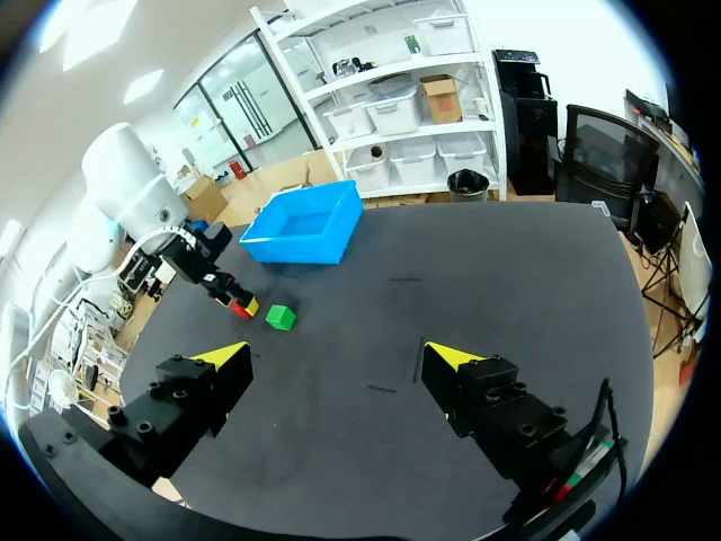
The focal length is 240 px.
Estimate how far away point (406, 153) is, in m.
1.441
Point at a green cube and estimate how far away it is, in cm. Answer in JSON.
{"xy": [279, 319], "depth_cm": 34.4}
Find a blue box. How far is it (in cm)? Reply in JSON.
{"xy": [305, 224], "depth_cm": 54.6}
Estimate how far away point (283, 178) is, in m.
2.878
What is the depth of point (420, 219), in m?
0.417
